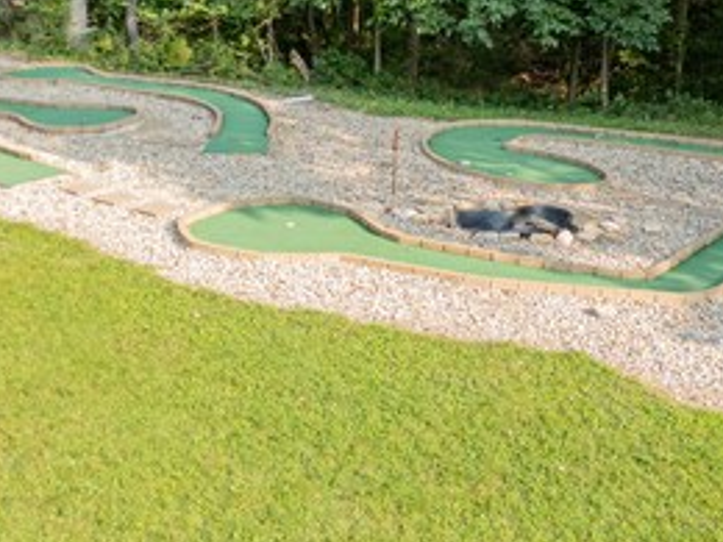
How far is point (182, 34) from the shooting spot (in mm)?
17061

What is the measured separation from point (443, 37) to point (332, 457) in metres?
14.4

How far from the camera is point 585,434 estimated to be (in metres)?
5.19

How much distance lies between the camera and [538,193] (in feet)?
30.3

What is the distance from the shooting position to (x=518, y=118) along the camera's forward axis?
1261cm

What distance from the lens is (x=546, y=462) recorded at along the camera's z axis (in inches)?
196

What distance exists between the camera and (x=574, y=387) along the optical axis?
565 centimetres

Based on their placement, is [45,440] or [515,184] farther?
[515,184]

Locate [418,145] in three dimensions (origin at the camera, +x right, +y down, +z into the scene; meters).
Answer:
(0.60, -1.31, 10.85)

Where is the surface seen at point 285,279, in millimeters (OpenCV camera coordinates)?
(-511, 52, 7132)

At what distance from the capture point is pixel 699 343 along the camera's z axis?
20.3 ft

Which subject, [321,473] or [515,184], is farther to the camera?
[515,184]

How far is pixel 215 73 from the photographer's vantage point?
603 inches

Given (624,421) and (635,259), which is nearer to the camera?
(624,421)

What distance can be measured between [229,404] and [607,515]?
202 centimetres

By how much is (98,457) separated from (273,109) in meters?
7.75

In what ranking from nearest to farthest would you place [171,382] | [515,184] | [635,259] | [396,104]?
[171,382] → [635,259] → [515,184] → [396,104]

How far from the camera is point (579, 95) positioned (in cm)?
1743

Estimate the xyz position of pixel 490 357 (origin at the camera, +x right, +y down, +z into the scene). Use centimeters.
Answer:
(75, 49, 600)

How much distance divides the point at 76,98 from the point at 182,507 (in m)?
8.99

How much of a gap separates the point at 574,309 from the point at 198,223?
122 inches

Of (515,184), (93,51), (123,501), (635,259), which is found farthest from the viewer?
(93,51)

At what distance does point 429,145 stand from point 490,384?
5.59 m
